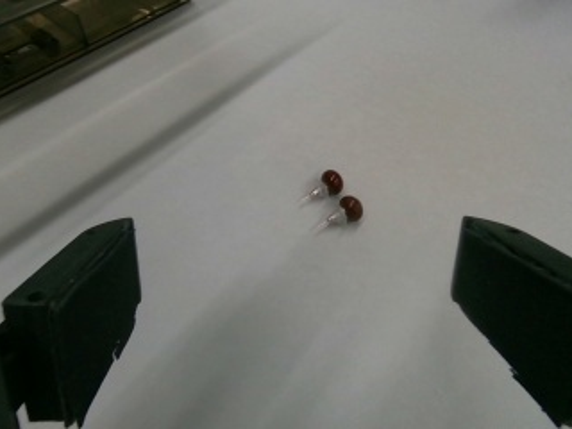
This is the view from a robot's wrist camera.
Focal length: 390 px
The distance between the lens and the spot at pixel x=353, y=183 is 18.2 cm.
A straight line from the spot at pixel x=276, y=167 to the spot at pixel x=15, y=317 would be 13.7 cm long.
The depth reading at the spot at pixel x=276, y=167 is 18.3 cm.
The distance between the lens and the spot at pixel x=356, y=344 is 14.2 cm.
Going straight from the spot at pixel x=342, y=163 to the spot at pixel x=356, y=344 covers 8.5 cm.
